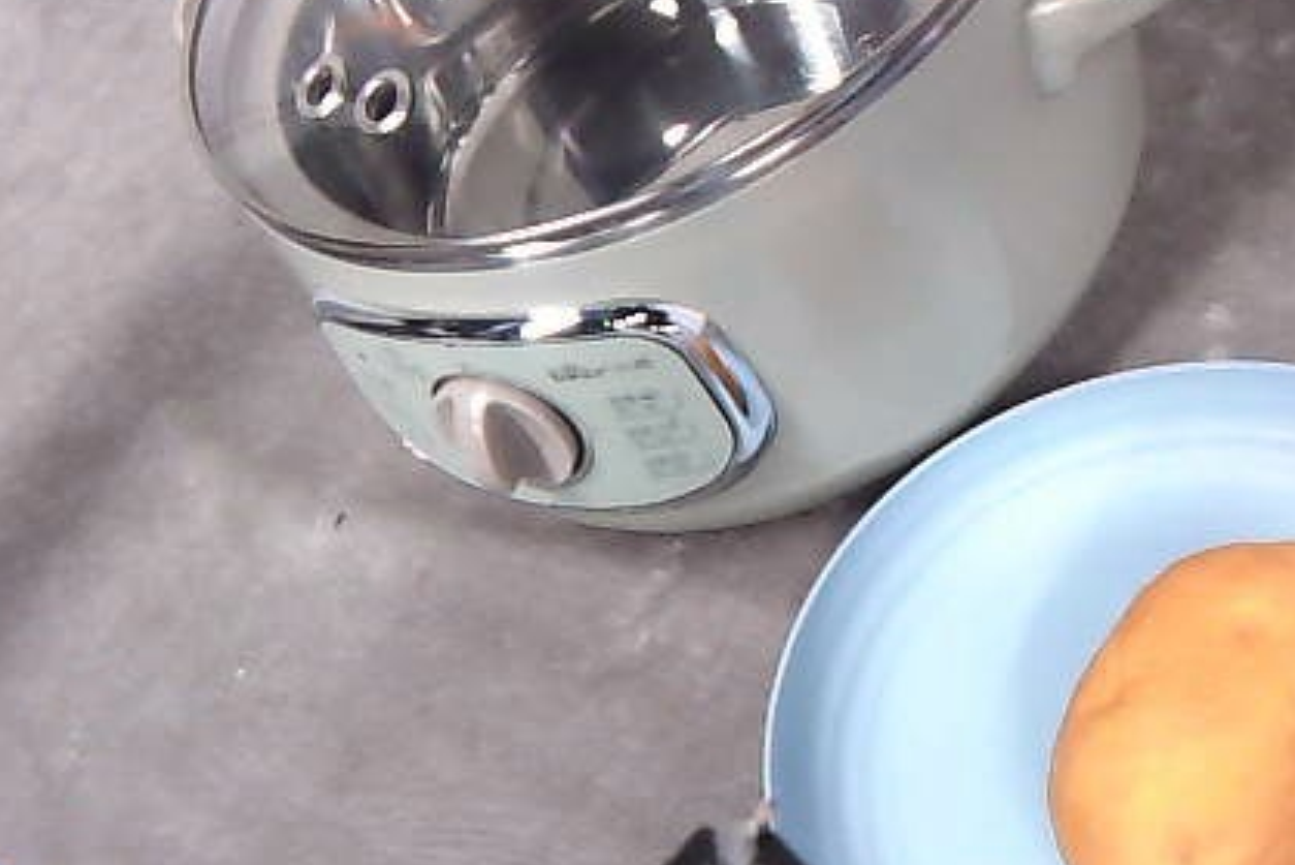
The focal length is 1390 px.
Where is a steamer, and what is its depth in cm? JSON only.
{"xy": [680, 196], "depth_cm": 30.2}
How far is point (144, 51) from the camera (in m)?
0.672
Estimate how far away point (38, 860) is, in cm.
44.9
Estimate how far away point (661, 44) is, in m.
0.471
